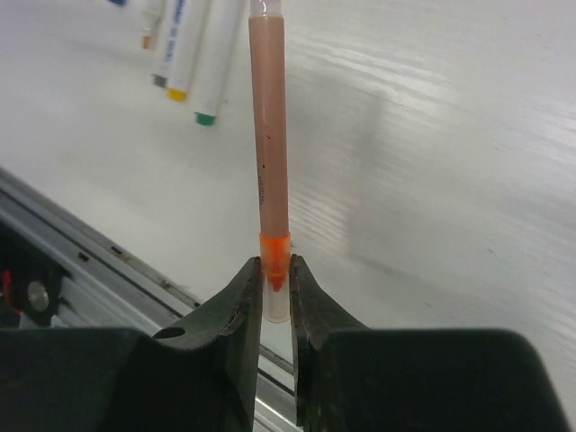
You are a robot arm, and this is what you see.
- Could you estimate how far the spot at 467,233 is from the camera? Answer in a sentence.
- The depth is 16.8 centimetres.
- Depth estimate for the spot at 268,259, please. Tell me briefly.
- About 14.0 centimetres.
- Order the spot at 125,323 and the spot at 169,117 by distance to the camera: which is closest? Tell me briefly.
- The spot at 169,117, it seems.
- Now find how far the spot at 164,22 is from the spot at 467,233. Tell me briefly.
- Estimated: 22.3 centimetres.
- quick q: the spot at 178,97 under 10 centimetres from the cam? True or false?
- false
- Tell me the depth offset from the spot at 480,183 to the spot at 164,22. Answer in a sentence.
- The spot at 164,22 is 6.8 centimetres farther back.
